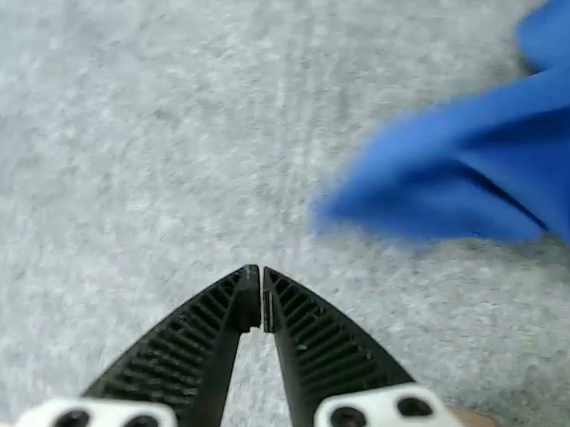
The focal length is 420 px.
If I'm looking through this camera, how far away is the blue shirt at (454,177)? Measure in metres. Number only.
0.201
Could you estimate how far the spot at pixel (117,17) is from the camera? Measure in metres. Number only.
0.216
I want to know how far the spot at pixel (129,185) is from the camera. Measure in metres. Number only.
0.231
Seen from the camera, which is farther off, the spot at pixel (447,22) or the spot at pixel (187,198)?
spot at pixel (187,198)
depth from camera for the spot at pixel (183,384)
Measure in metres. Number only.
0.083
